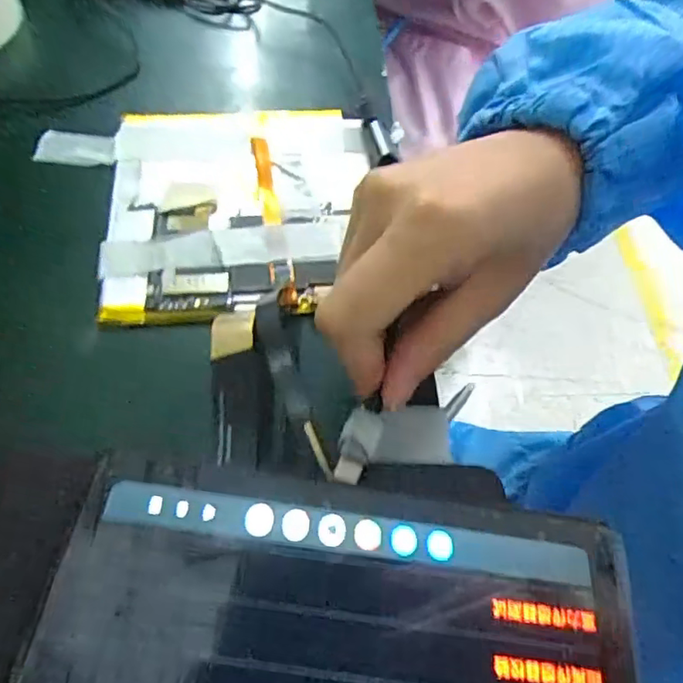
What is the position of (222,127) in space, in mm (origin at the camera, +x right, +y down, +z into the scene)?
(-59, -107, 286)

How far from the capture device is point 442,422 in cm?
21.1

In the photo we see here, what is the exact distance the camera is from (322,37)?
33.1cm

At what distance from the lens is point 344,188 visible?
0.869 feet

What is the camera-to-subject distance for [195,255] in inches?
9.30

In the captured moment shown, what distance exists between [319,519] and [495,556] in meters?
0.05

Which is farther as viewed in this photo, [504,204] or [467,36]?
[467,36]

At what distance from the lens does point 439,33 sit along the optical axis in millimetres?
622

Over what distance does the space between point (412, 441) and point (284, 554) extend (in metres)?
0.07

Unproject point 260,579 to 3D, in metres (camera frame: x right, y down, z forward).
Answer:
(-0.021, 0.063, 0.152)

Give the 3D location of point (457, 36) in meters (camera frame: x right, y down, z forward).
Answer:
(0.124, -0.326, 0.616)

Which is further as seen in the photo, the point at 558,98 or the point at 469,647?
the point at 558,98

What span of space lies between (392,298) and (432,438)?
2.75 inches

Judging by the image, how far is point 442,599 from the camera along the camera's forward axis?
0.15 m

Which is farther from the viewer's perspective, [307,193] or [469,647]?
[307,193]

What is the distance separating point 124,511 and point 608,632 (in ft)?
0.44

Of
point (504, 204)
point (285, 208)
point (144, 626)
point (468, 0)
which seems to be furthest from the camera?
point (468, 0)

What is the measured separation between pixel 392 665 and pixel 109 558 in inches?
3.10

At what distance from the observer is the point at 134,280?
0.23 m

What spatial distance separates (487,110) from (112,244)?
6.25 inches

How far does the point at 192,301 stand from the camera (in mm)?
227

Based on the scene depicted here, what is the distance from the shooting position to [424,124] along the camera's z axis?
65.9 centimetres

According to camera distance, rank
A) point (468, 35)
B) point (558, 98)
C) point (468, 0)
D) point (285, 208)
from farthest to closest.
point (468, 35) → point (468, 0) → point (285, 208) → point (558, 98)
